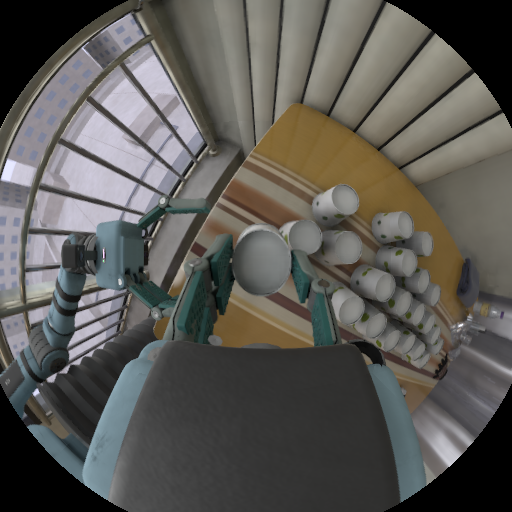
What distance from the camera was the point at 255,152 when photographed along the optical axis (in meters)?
0.319

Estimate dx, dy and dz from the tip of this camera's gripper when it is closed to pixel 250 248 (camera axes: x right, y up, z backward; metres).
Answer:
(-0.009, 0.016, 0.000)

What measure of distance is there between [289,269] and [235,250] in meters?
0.044

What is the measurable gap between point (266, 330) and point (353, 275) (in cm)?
21.4

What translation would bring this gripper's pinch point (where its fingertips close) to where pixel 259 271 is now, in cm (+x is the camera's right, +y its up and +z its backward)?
(-0.2, -0.2, -0.2)

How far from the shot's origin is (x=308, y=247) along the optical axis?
0.251m

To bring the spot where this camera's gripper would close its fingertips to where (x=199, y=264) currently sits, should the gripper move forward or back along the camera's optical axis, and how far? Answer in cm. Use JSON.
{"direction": "back", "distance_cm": 4.2}

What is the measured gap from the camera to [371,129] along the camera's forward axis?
265 millimetres

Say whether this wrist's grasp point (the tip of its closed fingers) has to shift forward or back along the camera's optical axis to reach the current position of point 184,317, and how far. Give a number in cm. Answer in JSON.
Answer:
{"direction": "back", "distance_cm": 7.5}

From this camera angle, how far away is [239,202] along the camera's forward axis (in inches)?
12.76

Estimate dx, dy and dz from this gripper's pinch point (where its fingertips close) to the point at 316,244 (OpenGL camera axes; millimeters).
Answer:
(87, 27, -118)

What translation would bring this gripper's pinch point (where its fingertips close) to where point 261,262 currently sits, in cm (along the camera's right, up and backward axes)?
(0.0, 0.5, -0.1)

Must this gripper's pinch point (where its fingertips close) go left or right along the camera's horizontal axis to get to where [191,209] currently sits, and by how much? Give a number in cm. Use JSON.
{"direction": "left", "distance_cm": 7.0}

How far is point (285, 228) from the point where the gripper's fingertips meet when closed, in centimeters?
16.7

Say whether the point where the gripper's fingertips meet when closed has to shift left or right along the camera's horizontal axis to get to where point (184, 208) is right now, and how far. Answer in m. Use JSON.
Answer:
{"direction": "left", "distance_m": 0.078}

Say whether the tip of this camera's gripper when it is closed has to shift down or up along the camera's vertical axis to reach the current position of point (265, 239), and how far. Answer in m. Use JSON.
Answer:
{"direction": "up", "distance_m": 0.023}

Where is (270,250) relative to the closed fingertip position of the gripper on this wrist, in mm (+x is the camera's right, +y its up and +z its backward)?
(7, 14, 0)

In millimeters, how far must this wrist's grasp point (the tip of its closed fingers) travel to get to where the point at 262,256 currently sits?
10

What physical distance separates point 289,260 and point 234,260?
43 mm

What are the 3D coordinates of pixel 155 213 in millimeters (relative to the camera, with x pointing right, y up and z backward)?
(-112, 48, -166)
